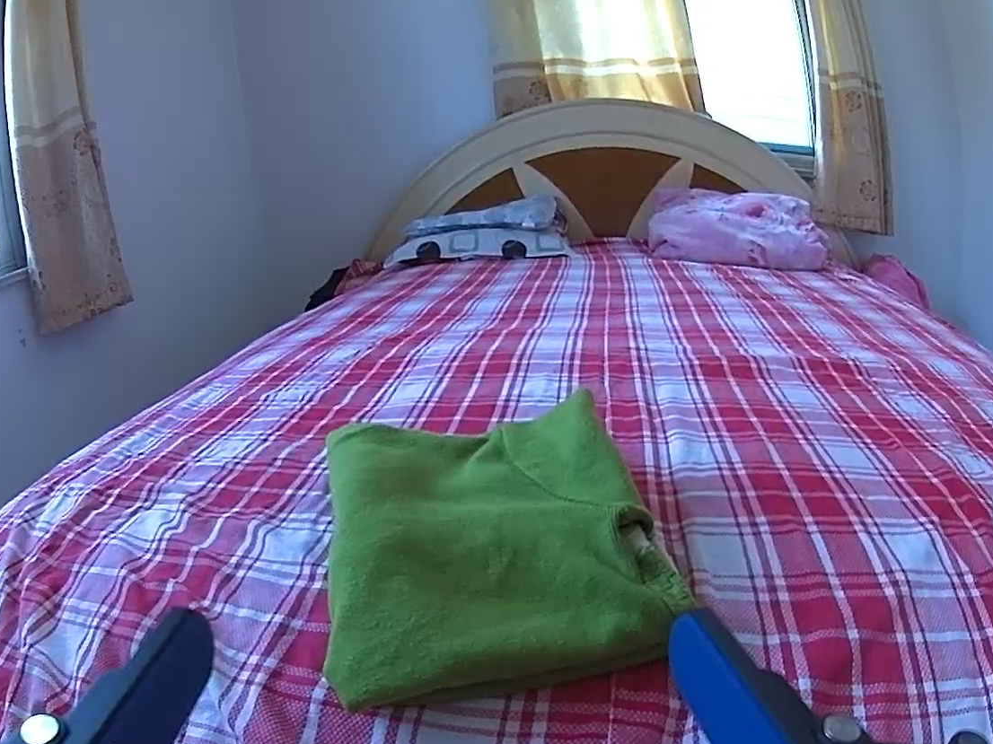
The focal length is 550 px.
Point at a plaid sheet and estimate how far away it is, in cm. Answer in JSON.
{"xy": [767, 399], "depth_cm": 55.5}
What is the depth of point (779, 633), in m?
0.266
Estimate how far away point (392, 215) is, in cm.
202.4
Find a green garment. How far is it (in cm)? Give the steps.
Position in the image: (488, 552)
Endpoints: (327, 574), (652, 524)
Size in the image = √((652 − 327)² + (574 − 524)²) = 329 px
Physical size ≈ 19.8 cm
Depth = focal length × physical size / size in the image = 550 × 19.8 / 329 = 33.1 cm
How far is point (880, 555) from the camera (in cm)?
28.8
